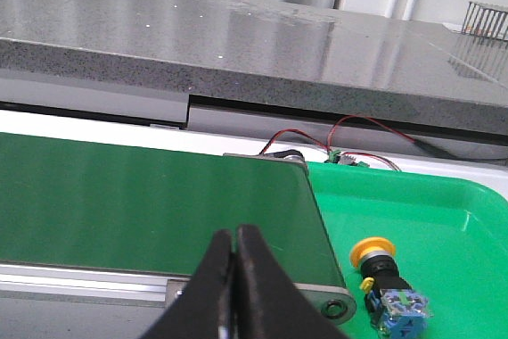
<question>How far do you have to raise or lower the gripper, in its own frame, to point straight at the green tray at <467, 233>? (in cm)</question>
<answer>The up/down offset of the green tray at <467, 233> from the tool axis, in the gripper's frame, is 17.7 cm down.</answer>
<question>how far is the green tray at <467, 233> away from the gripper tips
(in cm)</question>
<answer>The gap from the gripper tips to the green tray at <467, 233> is around 42.0 cm.</answer>
